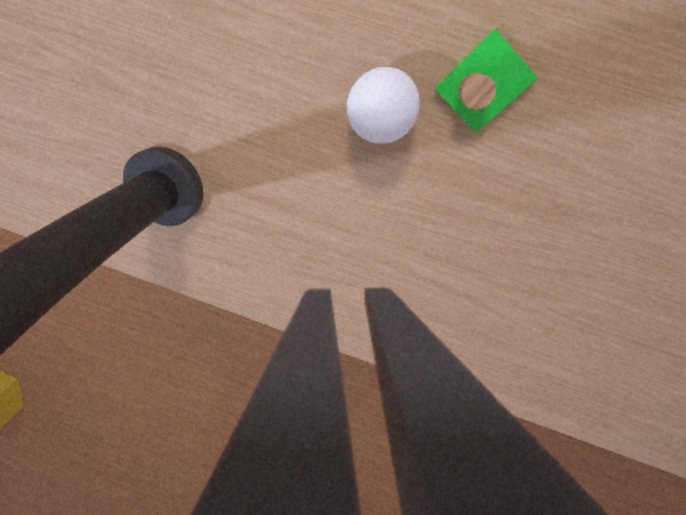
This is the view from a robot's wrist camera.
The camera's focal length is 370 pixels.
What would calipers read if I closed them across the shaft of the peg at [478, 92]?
about 1.0 inches

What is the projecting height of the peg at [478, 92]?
about 0.9 inches

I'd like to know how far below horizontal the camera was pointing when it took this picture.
about 59 deg

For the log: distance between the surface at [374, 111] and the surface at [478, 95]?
about 3.4 inches

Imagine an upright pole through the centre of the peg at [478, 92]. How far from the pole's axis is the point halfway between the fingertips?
about 2.9 inches

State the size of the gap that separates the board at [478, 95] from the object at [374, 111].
about 0.8 inches

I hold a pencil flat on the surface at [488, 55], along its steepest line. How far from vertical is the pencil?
about 90 deg

